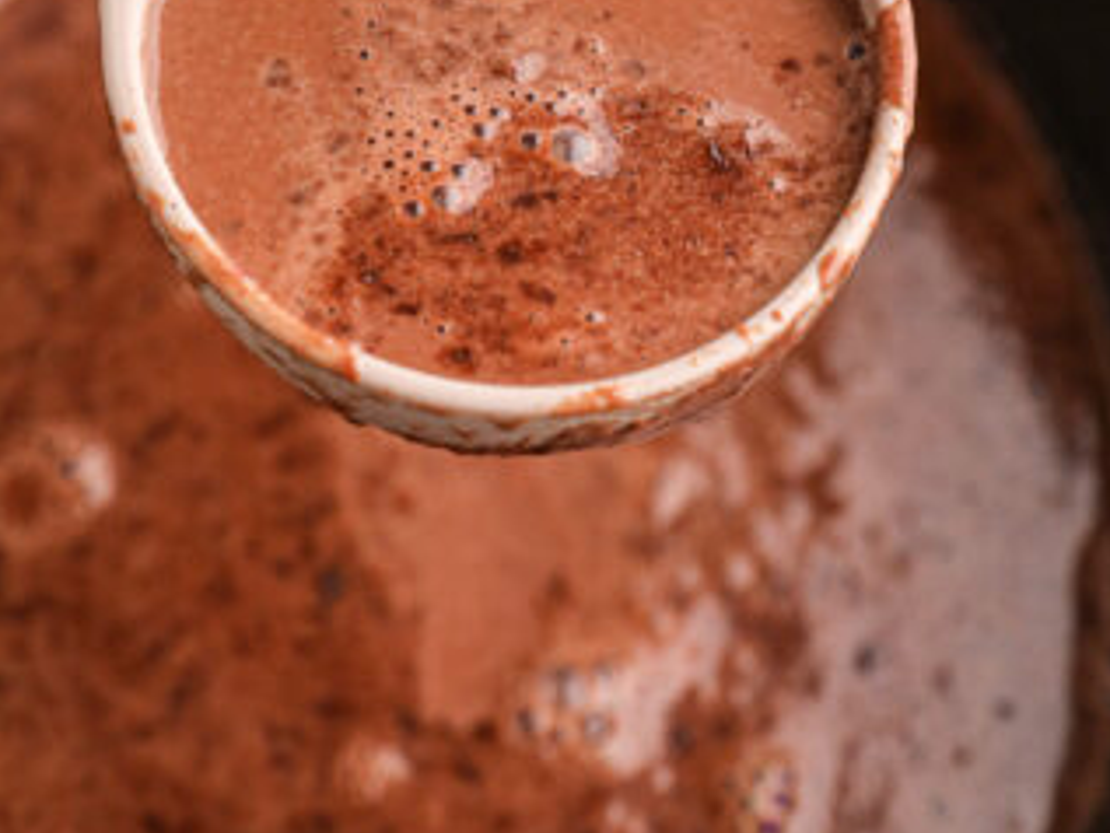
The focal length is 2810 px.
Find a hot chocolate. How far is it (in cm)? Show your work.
Pixel: (509, 82)
Edges: (159, 26), (866, 138)
Size in pixels = sqrt((866 - 159)^2 + (138 - 26)^2) = 716 px
True size: about 7.9 cm
Depth = focal length * true size / size in pixels = 2810 * 7.9 / 716 = 31.0 cm
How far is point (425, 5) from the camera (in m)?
0.314
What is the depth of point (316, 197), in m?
0.305
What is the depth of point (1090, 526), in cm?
40.1
